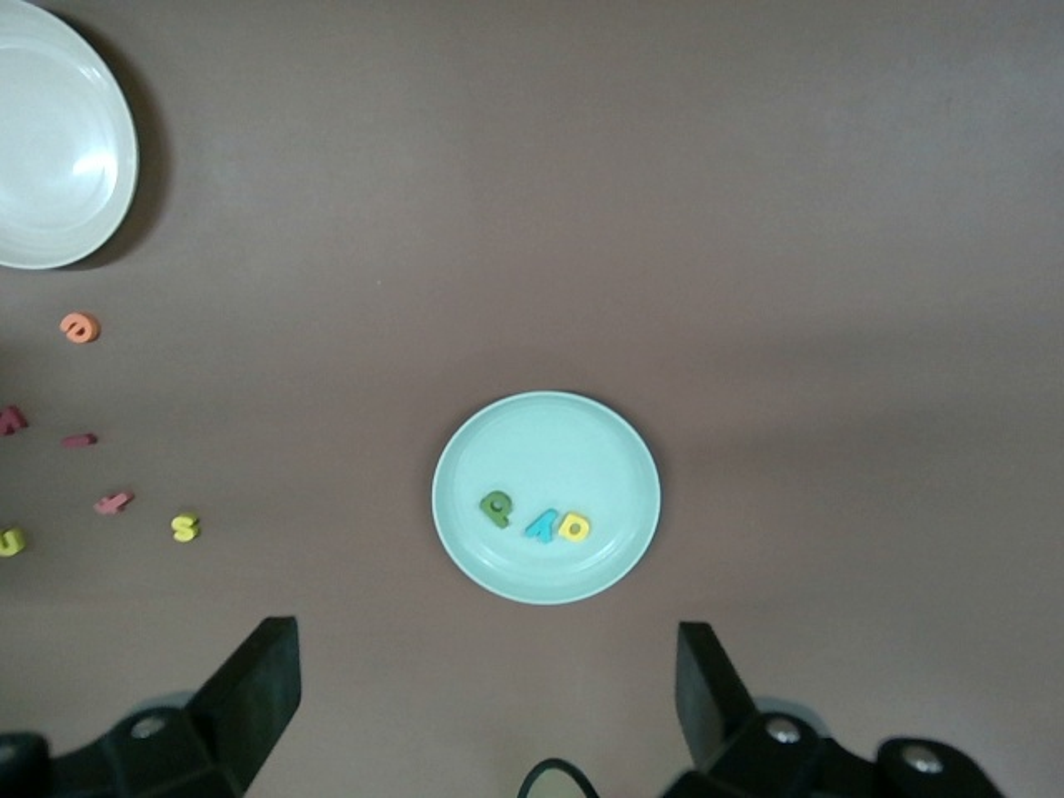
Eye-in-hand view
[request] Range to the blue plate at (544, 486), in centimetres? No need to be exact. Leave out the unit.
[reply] 58
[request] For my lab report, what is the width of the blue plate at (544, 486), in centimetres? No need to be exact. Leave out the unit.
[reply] 20
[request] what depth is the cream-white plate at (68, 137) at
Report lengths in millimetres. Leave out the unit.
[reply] 515
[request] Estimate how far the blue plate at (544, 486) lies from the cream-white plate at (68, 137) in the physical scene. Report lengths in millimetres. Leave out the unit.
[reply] 486
